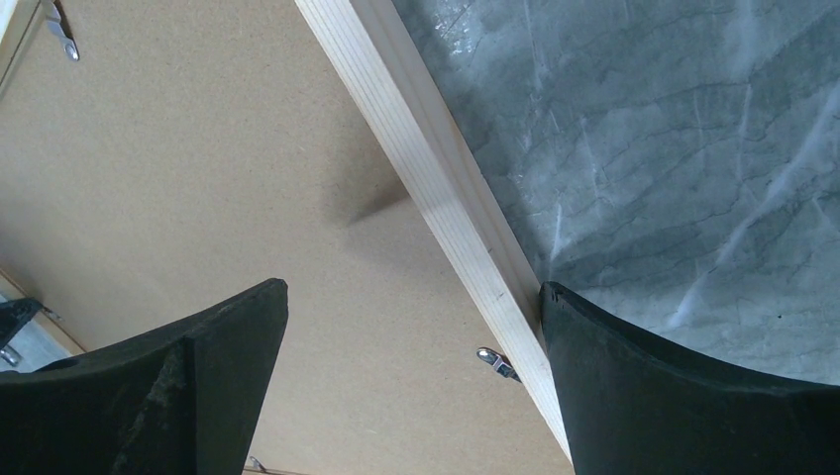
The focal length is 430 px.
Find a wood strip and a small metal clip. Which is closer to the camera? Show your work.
Wood strip: pixel (357, 27), depth ≈ 11.8 cm
Small metal clip: pixel (488, 355), depth ≈ 17.9 cm
Depths: 11.8 < 17.9
Closer: wood strip
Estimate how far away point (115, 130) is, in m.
0.201
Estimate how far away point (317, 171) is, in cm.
16.4
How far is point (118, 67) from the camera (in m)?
0.178
